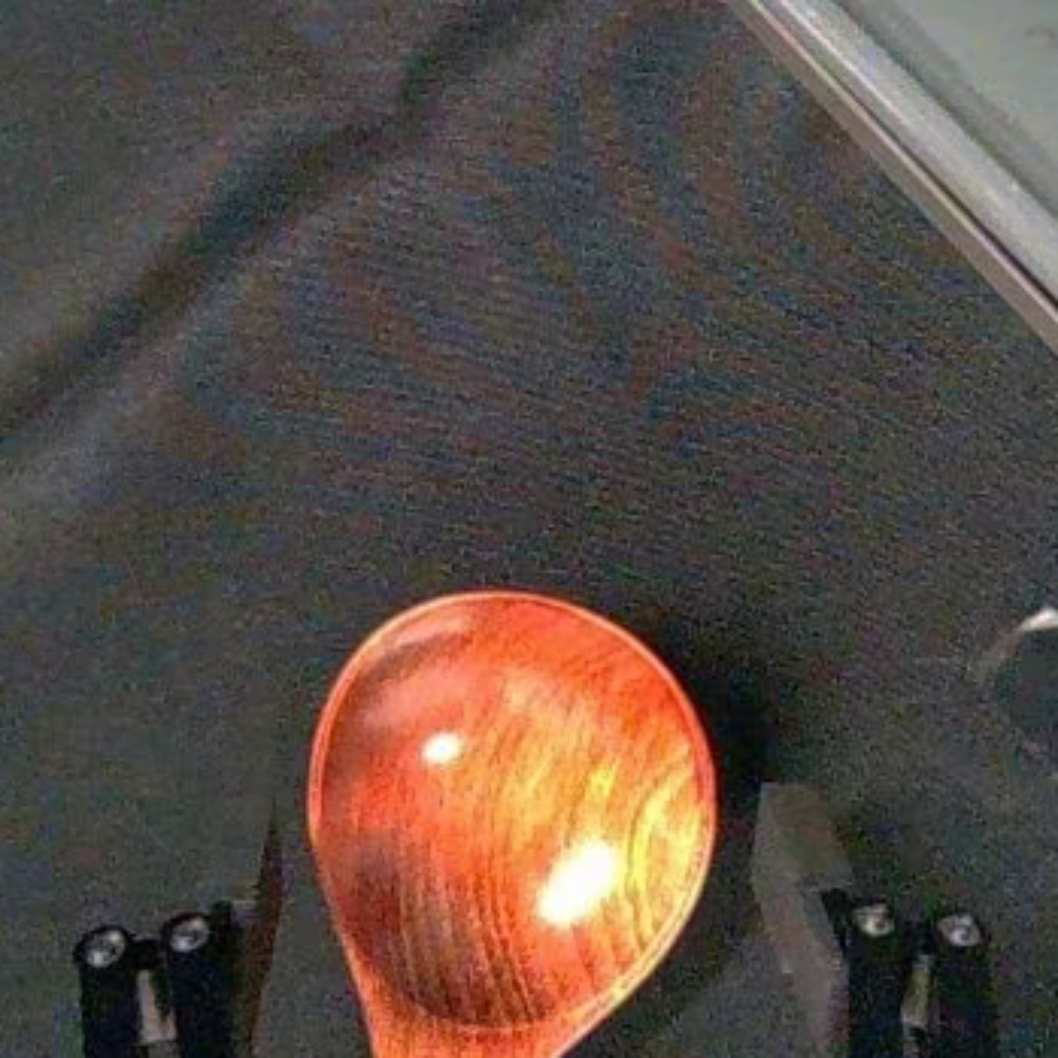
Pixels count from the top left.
Q: Is the wooden spoon small enough across to fit a 10 cm opening?
A: yep
